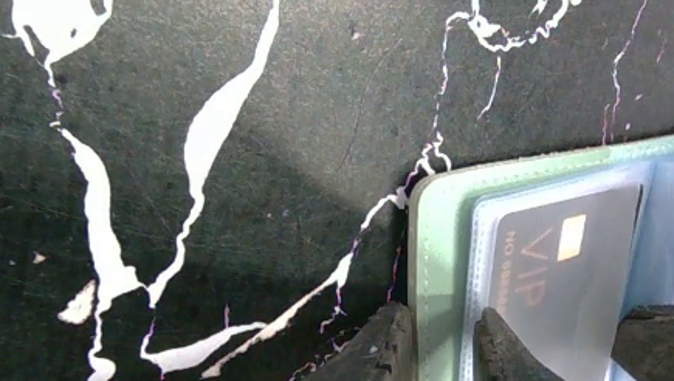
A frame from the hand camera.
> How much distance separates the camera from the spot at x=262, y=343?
13.5 cm.
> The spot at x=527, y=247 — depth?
15.3 cm.
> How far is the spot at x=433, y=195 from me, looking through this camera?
13.9 cm.
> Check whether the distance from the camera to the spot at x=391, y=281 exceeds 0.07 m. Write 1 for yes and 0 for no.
1
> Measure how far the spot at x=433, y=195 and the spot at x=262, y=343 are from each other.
4.5 cm.
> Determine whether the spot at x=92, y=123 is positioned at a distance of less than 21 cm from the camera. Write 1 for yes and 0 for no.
1
